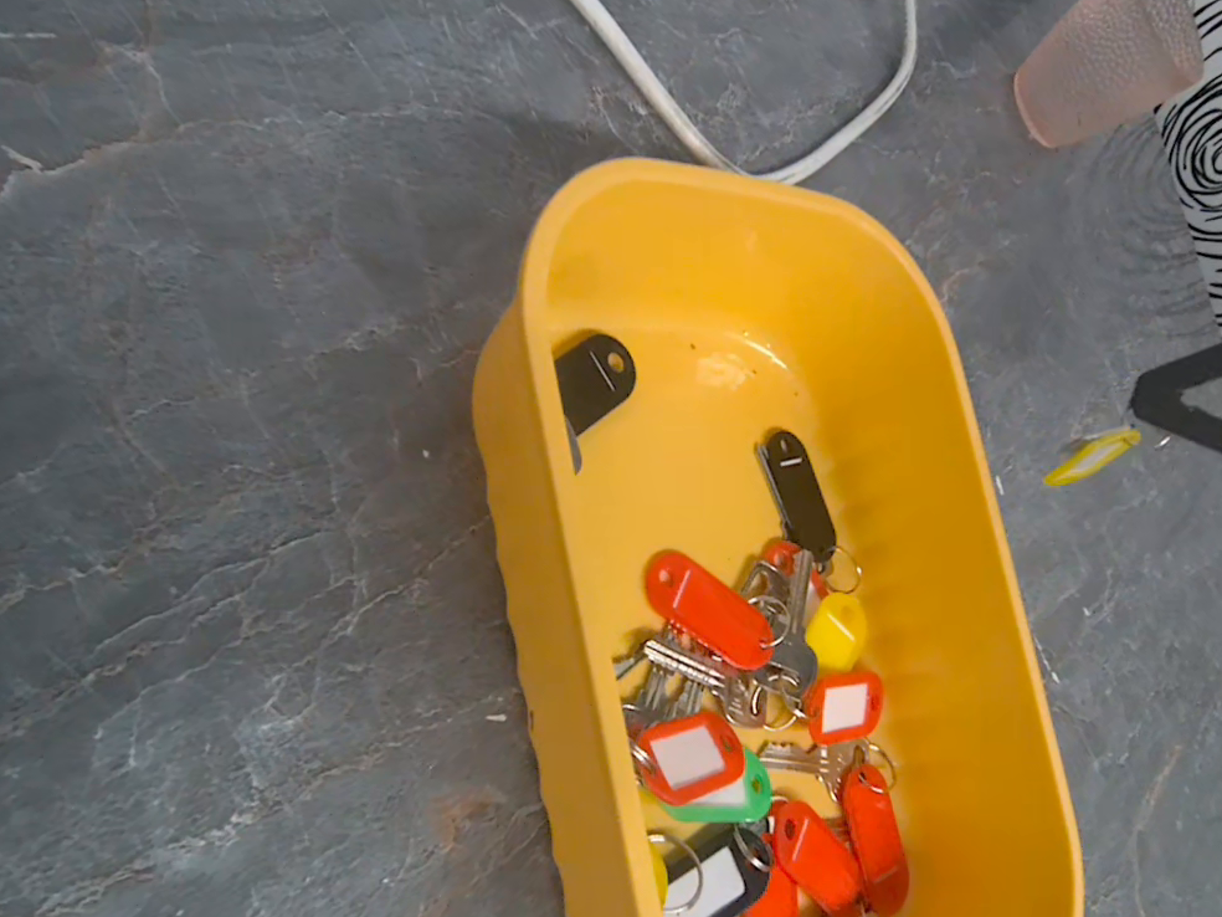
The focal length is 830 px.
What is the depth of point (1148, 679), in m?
0.45
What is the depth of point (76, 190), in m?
0.20
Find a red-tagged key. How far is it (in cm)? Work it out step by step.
Location: (691, 594)
Edges: (648, 568), (769, 656)
Span in pixels = √((769 − 648)² + (656 − 568)²) = 150 px
Physical span ≈ 5.0 cm
Distance from the camera = focal length × physical span / span in pixels = 830 × 5.0 / 150 = 27.7 cm
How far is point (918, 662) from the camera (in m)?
0.30
